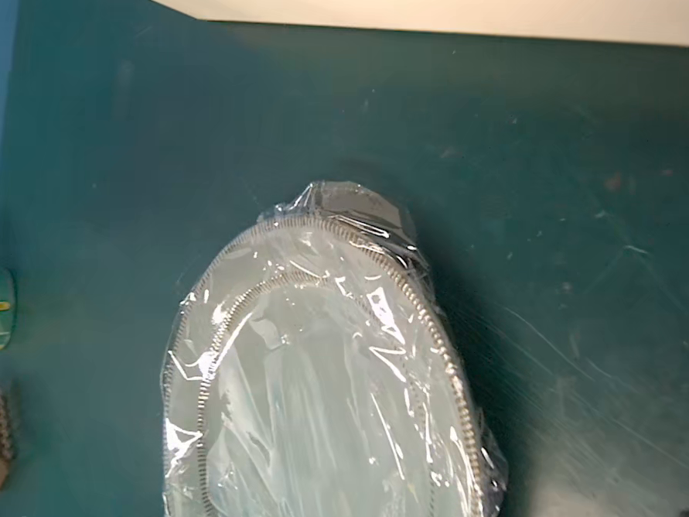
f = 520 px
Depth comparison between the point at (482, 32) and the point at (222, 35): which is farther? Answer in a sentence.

The point at (222, 35) is more distant.

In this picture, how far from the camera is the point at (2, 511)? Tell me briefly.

Roughly 576 millimetres from the viewpoint.

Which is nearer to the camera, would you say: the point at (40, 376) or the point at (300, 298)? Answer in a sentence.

The point at (300, 298) is the nearer one.

